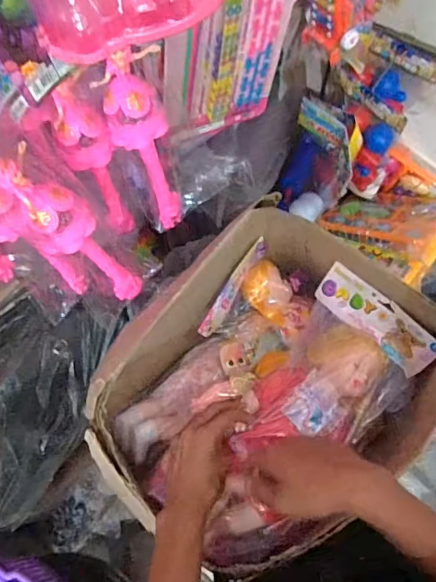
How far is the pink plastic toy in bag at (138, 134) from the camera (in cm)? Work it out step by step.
Edges: (115, 52), (169, 229)
Actual size ≈ 26.9 cm
Size in the image = sqrt((169 - 115)^2 + (229 - 52)^2) = 185 px
Focal length ≈ 480 px
Depth = focal length * actual size / size in the image = 480 * 26.9 / 185 = 69.8 cm
